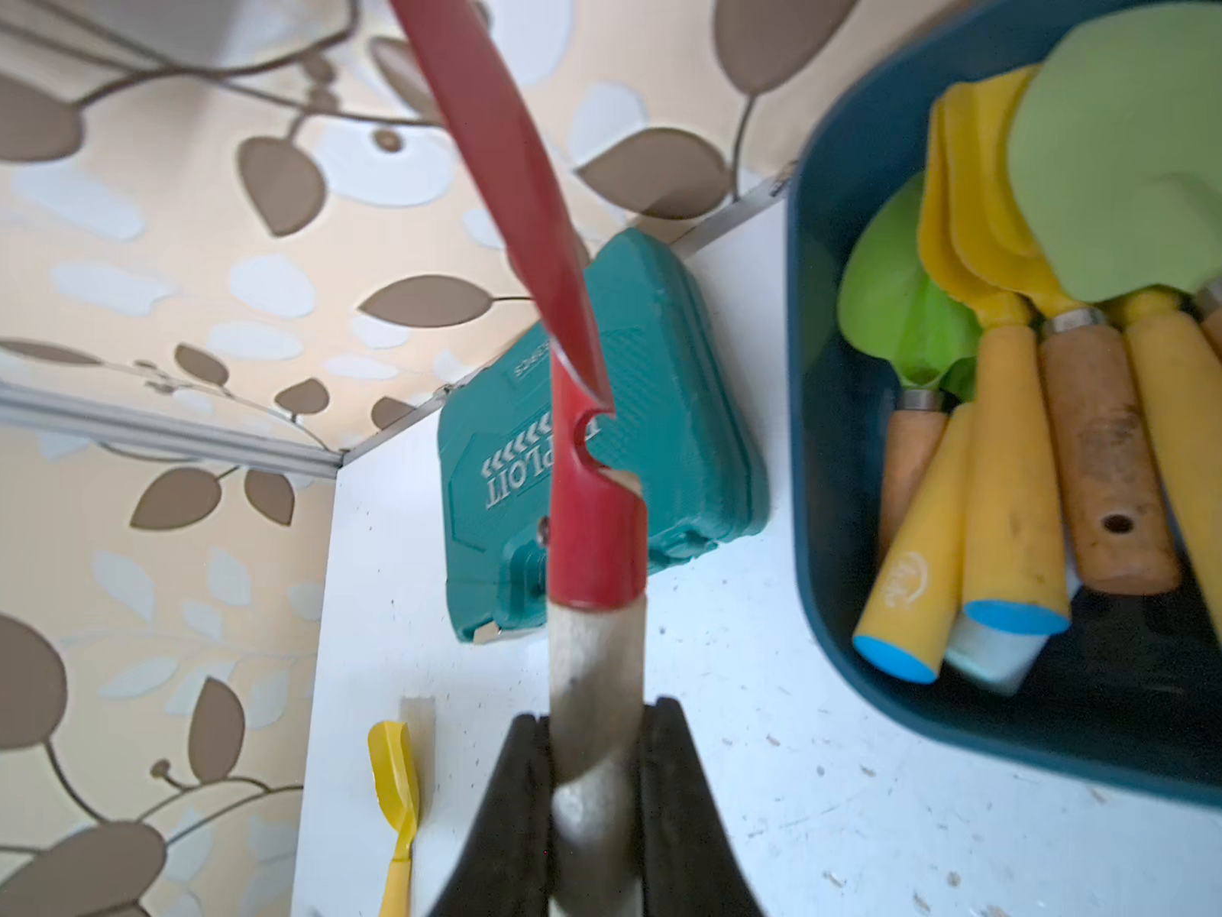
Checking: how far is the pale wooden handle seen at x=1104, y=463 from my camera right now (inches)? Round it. 6 in
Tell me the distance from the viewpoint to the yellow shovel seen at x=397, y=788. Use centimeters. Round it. 44 cm
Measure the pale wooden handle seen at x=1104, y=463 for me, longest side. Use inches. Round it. 3 in
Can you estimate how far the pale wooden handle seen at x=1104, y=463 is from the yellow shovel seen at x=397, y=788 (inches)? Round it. 20 in
